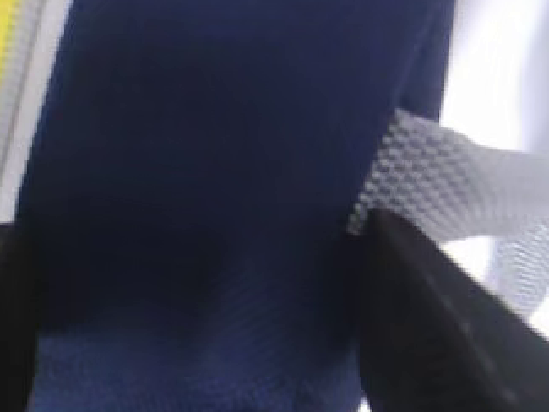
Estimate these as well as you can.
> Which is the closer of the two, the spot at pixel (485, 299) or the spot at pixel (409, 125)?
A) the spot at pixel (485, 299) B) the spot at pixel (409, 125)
A
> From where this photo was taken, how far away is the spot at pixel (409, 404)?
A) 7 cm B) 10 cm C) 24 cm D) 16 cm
B
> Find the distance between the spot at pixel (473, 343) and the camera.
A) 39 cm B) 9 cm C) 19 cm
B
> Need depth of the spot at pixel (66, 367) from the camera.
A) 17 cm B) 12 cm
B
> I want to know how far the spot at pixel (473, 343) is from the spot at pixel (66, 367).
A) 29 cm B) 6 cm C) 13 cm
B
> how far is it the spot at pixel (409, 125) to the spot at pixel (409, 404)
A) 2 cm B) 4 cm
B
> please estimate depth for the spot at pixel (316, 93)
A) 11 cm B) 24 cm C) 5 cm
A
